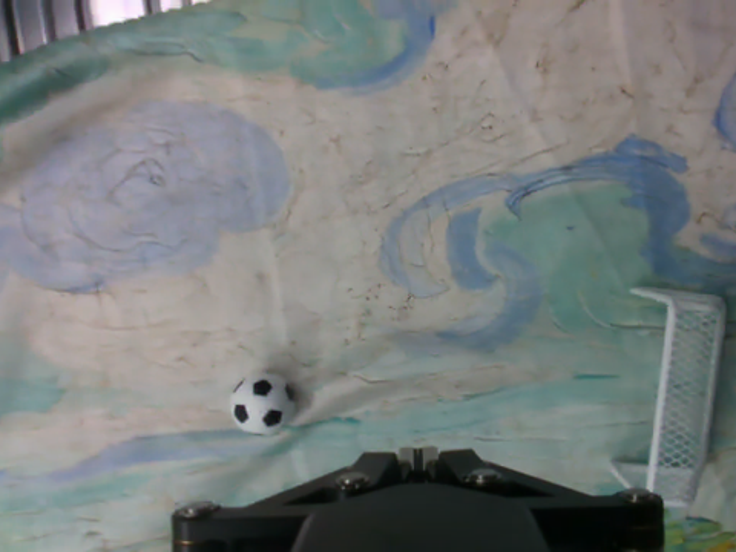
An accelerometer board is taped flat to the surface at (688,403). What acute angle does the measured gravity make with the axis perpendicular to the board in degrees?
38
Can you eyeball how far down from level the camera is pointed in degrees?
86
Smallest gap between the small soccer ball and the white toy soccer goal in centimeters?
18.7
